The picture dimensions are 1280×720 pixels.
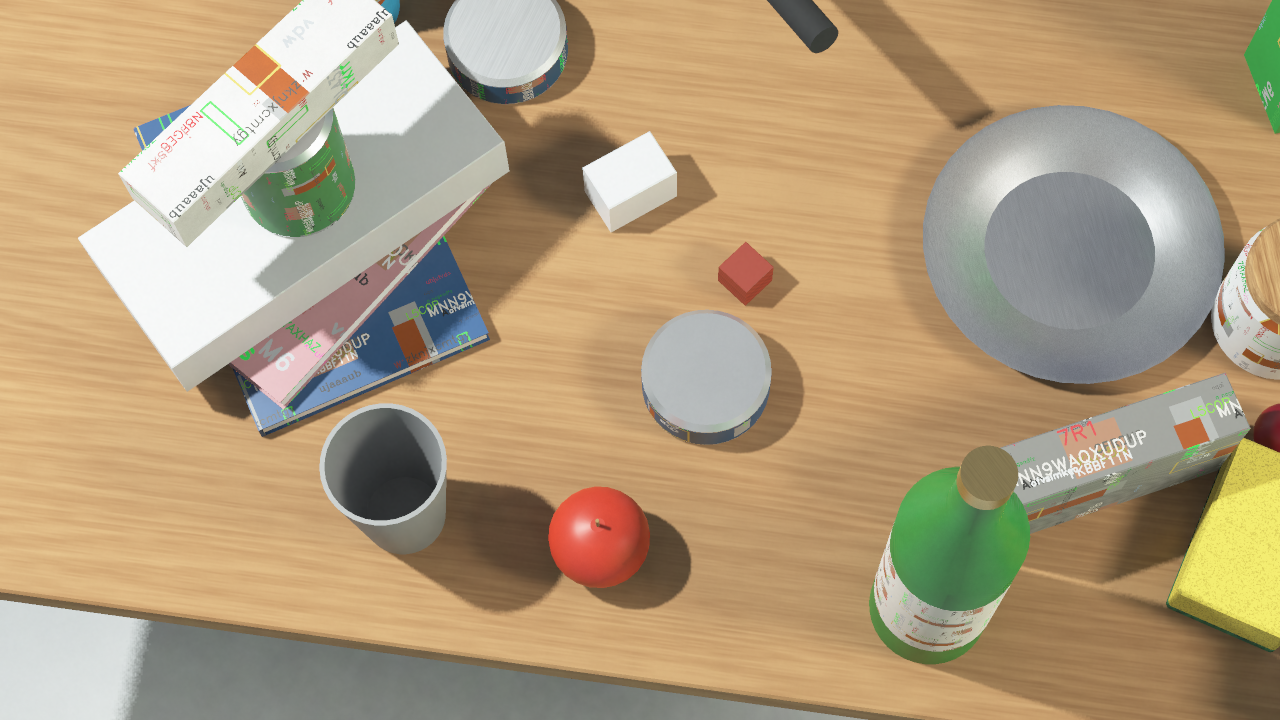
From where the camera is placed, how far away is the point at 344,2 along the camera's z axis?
135.0 centimetres

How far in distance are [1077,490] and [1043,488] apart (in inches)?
0.99

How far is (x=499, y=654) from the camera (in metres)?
1.448

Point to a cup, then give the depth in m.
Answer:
[388, 475], 1.476 m

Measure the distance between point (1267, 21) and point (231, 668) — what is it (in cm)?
117.4

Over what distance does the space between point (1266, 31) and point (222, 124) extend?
70.3cm

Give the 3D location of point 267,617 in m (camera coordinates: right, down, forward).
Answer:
(-0.240, 0.166, 1.458)

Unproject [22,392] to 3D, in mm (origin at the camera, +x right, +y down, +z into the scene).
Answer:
(-412, 22, 1511)

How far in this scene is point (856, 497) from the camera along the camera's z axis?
1.479m

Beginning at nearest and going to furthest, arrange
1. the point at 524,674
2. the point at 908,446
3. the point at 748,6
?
the point at 908,446, the point at 748,6, the point at 524,674

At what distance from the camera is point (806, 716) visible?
2.159 m

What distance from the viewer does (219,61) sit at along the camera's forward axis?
1.591 meters

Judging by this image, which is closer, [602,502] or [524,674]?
[602,502]

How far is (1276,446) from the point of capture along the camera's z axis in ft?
4.765

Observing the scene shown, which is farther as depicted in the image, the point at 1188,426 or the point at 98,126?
the point at 98,126

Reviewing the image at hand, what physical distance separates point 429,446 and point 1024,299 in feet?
1.361

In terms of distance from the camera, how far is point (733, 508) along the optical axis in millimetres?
1477

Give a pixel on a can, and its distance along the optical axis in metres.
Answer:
(706, 377), 1.471 metres

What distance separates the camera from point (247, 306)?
1447mm
